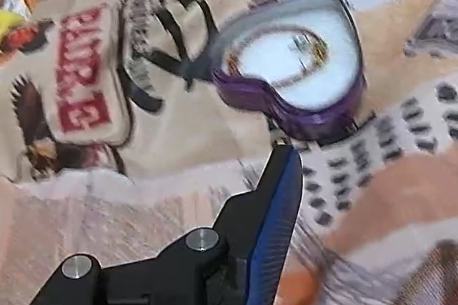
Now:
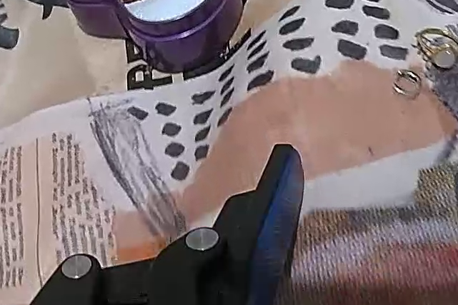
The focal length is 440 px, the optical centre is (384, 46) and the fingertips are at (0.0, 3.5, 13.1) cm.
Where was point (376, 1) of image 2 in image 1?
out of view
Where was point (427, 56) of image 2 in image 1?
out of view
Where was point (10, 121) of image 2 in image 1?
[162, 174]
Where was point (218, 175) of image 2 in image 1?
[362, 224]
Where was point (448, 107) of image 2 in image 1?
out of view
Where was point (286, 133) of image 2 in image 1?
[416, 194]
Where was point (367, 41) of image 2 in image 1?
out of view
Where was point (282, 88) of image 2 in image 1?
[412, 162]
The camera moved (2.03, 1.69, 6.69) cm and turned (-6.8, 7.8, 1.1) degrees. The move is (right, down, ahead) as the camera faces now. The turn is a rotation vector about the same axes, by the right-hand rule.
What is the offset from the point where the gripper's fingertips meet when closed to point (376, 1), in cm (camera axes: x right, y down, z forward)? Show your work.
Match in image 1: out of view, so can't triangulate
Depth: about 18.4 cm
Right of the camera = (x - centre x) * depth / focal length = (376 - 384) * 18.4 / 440 = -0.3 cm
Down from the camera = (y - centre y) * depth / focal length = (1 - 46) * 18.4 / 440 = -1.9 cm
Offset = (right, down, depth) - fingertips = (-0.3, -1.9, 18.4) - (0.0, 3.5, 13.1) = (-0.3, -5.4, 5.3) cm
Would closing now pinch that exact spot? no
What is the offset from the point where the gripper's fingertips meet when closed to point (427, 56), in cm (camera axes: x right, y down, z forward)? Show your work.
Match in image 1: out of view, so can't triangulate
Depth: about 17.1 cm
Right of the camera = (x - centre x) * depth / focal length = (427 - 384) * 17.1 / 440 = 1.7 cm
Down from the camera = (y - centre y) * depth / focal length = (56 - 46) * 17.1 / 440 = 0.4 cm
Offset = (right, down, depth) - fingertips = (1.7, 0.4, 17.1) - (0.0, 3.5, 13.1) = (1.7, -3.1, 4.0) cm
Would closing now pinch that exact spot? no
